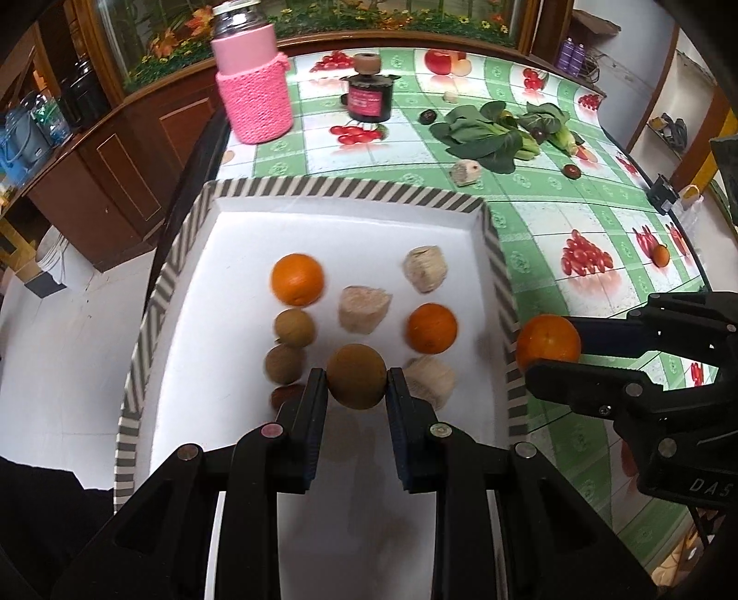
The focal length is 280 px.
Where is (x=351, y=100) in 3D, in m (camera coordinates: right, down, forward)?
(-0.005, -0.250, 0.287)

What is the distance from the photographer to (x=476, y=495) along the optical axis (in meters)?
0.051

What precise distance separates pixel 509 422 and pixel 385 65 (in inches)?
19.82

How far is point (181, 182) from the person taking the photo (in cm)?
28.0

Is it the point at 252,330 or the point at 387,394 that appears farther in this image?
the point at 252,330

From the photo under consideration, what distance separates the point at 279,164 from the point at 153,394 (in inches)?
9.80

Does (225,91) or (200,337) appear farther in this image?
(225,91)

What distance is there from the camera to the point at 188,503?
0.045m

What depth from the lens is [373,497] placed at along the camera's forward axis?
0.442 ft

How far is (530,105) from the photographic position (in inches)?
12.10

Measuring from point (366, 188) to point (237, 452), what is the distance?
0.187 meters

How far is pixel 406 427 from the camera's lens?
82mm

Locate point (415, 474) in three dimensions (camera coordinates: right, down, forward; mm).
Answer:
(17, 47, 66)

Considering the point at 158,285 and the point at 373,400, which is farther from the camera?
the point at 158,285

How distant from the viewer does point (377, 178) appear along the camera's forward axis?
0.254m

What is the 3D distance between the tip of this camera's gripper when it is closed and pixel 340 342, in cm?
4.8

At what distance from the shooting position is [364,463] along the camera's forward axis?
14.4cm

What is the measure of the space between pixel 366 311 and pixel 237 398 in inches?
3.76

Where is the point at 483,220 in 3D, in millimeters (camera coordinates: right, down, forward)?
(100, -64, 199)

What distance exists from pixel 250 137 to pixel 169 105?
95.2 centimetres

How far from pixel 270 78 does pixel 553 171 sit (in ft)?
1.182

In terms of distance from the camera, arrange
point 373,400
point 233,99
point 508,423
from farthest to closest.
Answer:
point 233,99, point 508,423, point 373,400

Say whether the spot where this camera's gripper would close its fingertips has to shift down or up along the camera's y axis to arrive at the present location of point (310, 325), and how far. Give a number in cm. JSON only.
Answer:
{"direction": "up", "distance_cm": 2.2}

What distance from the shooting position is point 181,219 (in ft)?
0.774

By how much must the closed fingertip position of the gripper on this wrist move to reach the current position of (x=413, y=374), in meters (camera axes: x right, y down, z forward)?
(0.032, 0.004, 0.018)

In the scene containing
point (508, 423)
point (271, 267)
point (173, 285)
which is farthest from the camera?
point (271, 267)

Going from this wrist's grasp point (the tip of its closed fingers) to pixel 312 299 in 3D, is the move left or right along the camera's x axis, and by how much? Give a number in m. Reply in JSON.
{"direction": "left", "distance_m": 0.027}
